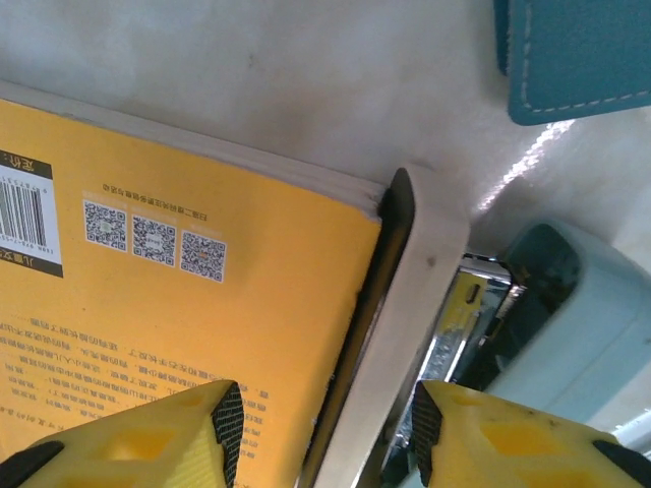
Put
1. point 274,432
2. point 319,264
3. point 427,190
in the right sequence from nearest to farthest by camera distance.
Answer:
1. point 427,190
2. point 319,264
3. point 274,432

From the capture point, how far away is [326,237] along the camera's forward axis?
0.343 feet

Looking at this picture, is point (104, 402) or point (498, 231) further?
point (104, 402)

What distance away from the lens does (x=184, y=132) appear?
0.110 meters

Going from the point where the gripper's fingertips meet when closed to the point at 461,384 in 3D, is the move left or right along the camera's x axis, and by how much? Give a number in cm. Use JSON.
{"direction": "right", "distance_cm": 3.7}

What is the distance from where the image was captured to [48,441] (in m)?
0.064

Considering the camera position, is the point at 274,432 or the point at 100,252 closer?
the point at 100,252

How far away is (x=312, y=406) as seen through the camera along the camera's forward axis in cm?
13.3

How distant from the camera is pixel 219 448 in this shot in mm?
78

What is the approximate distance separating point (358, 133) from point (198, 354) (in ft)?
0.289

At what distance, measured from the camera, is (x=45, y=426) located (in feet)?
0.553

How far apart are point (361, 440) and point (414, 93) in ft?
0.299

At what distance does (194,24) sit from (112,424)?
92 mm

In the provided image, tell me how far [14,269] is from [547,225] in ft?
0.528

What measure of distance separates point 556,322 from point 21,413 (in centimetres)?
20.6

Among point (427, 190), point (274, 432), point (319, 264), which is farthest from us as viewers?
point (274, 432)

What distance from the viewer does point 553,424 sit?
0.068 meters

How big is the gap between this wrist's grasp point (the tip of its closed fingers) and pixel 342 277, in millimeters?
32

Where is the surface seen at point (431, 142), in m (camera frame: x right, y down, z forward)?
(0.027, -0.027, 0.103)

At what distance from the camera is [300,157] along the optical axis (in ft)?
0.364

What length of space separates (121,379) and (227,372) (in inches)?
1.78

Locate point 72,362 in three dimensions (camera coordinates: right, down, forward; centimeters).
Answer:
(-9.4, 4.2, 14.7)

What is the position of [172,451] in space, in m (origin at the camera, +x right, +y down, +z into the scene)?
(-0.024, 0.031, 0.061)

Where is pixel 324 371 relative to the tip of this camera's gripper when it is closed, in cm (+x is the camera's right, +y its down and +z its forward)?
(-0.1, 0.4, 3.3)

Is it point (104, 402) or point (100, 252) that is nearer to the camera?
point (100, 252)

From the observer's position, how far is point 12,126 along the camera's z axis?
106mm

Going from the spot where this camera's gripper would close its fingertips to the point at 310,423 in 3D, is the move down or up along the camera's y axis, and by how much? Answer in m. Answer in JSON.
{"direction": "down", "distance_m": 0.026}
